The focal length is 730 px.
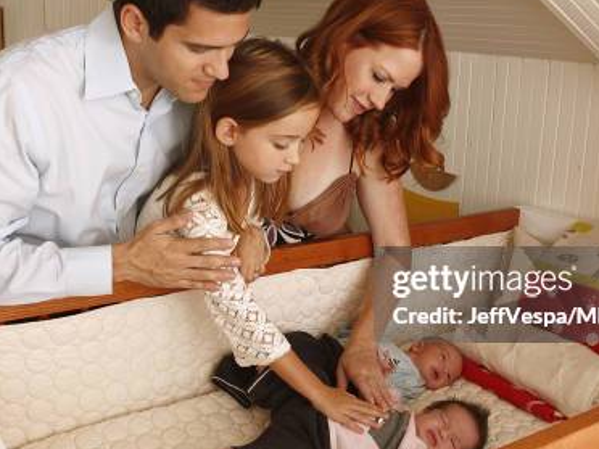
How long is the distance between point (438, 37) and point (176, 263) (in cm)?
76

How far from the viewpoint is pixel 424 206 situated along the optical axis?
2688 mm

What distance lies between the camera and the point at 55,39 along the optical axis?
4.40 feet

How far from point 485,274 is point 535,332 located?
1.10 feet

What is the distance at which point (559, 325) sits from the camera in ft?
6.48

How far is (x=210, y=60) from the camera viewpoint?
1225 mm

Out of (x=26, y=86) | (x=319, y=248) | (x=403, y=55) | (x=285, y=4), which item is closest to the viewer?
(x=26, y=86)

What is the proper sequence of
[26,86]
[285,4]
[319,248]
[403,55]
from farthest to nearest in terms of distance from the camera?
[285,4] > [319,248] > [403,55] > [26,86]

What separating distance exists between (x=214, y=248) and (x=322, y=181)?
0.50 m

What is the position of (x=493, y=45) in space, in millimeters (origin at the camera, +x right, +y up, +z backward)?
(606, 559, -2281)

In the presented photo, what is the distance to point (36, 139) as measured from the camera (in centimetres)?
129

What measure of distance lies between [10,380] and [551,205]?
160 centimetres

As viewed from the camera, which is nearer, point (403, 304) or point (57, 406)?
point (57, 406)

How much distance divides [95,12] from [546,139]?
8.52ft

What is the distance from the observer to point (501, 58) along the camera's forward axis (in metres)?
2.32

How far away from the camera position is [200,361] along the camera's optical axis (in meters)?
1.78

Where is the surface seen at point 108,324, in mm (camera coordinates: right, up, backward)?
(-419, -218, -1618)

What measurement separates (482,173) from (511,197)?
0.46ft

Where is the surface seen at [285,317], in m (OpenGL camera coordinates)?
(-0.04, -0.24, -1.89)

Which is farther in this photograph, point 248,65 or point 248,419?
point 248,419

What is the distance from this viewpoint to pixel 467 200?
2.54 meters

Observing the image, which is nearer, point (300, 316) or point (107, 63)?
point (107, 63)

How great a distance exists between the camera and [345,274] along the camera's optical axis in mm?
1946
